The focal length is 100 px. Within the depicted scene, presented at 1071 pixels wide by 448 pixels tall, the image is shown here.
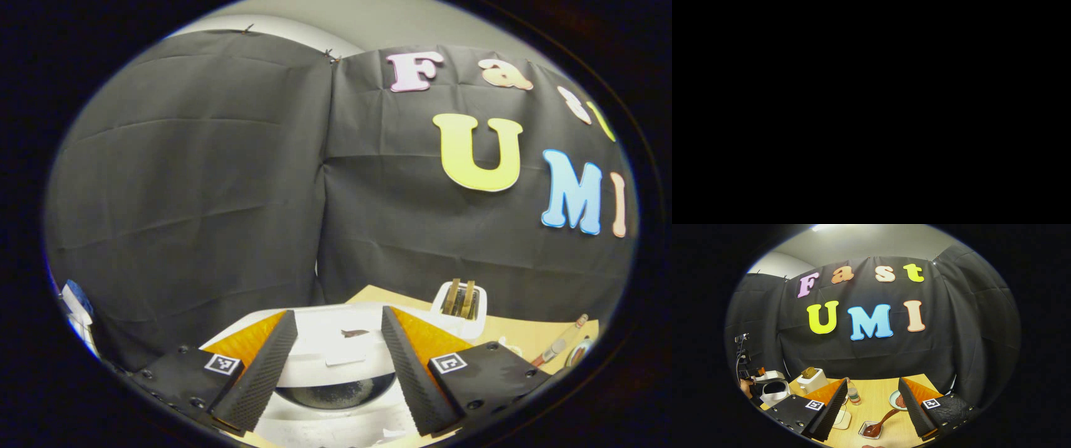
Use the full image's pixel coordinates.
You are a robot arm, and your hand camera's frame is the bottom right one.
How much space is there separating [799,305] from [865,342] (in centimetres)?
79.6

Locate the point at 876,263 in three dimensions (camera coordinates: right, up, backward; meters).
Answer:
(0.051, 0.898, -0.798)

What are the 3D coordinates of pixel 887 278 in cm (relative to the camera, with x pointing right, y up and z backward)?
(15.5, 63.8, -79.8)

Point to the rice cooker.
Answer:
[773,387]

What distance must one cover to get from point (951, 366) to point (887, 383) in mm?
722

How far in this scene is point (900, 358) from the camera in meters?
0.805

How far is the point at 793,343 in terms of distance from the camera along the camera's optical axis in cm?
80.3

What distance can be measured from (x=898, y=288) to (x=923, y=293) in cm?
25.3

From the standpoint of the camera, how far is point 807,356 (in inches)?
32.90

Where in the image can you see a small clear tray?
[862,430]

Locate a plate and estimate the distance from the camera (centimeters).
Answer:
(892, 400), 44.0 centimeters

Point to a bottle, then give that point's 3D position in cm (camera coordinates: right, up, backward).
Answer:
(852, 393), at (-9.2, -30.9, -41.8)

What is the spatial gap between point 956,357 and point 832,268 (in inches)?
63.49

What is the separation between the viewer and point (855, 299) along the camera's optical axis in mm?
812

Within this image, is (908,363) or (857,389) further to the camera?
(908,363)

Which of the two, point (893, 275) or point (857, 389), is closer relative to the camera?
point (857, 389)

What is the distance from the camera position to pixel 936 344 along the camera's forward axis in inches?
30.60

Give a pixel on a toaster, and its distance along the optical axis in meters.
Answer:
[813, 379], 0.500 meters

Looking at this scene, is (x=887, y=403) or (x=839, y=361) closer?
(x=887, y=403)

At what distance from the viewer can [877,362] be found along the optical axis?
819 mm

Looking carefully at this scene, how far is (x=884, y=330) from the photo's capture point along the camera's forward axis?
2.645 ft

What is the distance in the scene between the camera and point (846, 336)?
0.826m

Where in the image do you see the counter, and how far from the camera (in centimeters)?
(875, 386), 62.1 centimeters
